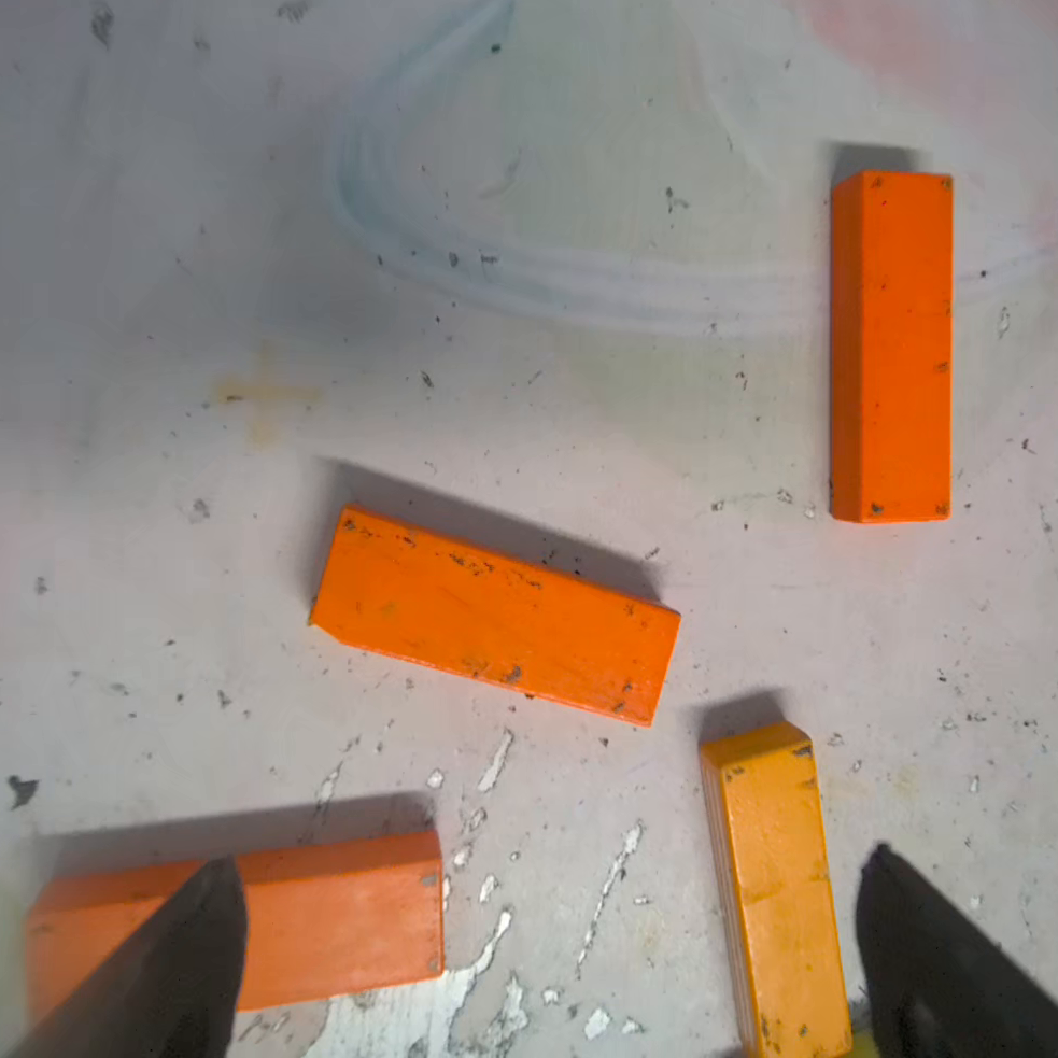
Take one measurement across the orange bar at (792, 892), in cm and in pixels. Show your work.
Actual size ≈ 3.0 cm
Opposite edges: (723, 902), (830, 887)
Apparent size = √((830 − 723)² + (902 − 887)²) = 108 px
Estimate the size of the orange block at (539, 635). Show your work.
Actual size ≈ 8.8 cm
Opposite edges: (326, 567), (664, 676)
Apparent size = √((664 − 326)² + (676 − 567)²) = 355 px
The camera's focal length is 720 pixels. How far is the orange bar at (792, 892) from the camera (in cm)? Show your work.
Distance = focal length × actual size / apparent size = 720 × 3.0 / 108 = 20.0 cm
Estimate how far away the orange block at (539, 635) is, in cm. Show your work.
Distance = focal length × actual size / apparent size = 720 × 8.8 / 355 = 17.8 cm
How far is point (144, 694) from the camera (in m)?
0.172
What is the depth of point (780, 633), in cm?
20.8
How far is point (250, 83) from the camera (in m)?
0.171
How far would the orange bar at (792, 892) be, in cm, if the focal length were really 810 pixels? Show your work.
Distance = focal length × actual size / apparent size = 810 × 3.0 / 108 = 22.5 cm
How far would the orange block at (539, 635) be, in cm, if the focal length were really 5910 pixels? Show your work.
Distance = focal length × actual size / apparent size = 5910 × 8.8 / 355 = 146.5 cm
